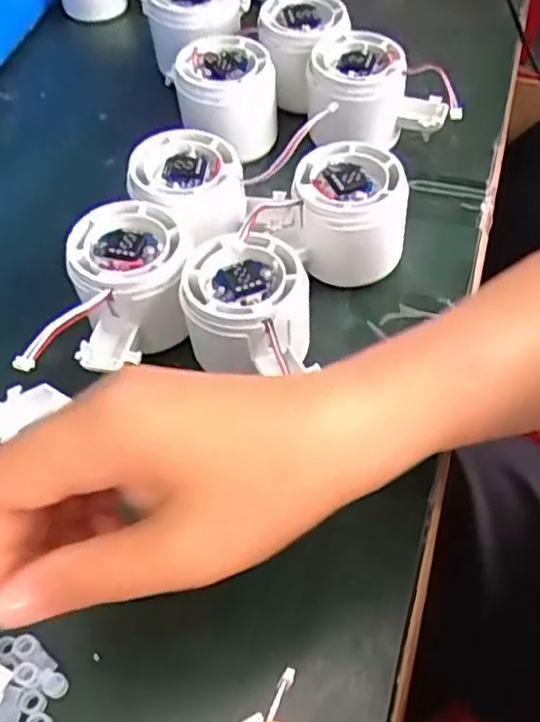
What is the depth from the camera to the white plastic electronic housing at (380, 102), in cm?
41.1
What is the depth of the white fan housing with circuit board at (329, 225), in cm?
36.2
